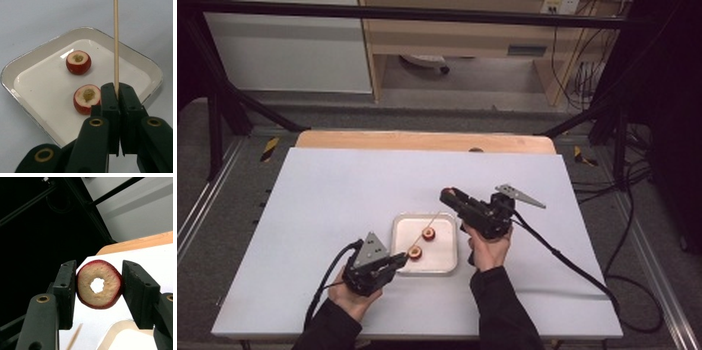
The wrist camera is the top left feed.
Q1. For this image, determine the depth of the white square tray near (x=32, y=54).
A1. 8.6 inches

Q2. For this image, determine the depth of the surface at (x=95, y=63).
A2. 8.8 inches

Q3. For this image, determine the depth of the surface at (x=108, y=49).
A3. 9.5 inches

